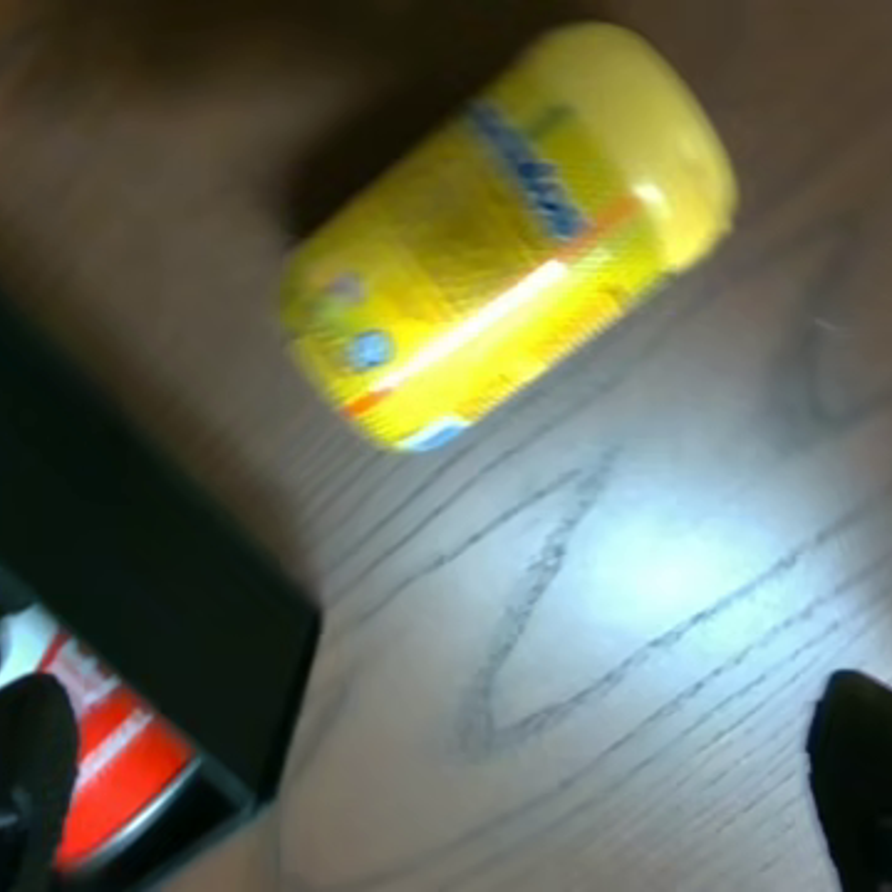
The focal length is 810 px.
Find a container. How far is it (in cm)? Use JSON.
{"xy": [556, 201], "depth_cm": 15.5}
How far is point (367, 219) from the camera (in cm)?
16.6
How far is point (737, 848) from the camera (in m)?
0.274
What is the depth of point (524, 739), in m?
0.262
